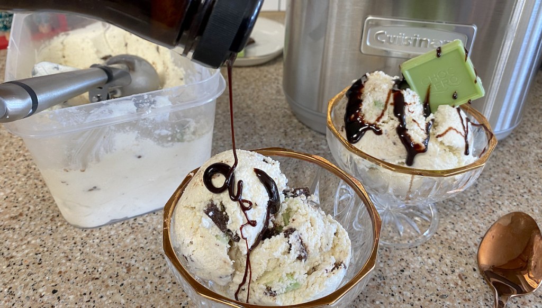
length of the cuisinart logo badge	78 mm.
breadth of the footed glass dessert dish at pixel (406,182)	100 mm.
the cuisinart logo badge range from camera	380 mm.
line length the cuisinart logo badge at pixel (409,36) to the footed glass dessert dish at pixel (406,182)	108 mm.
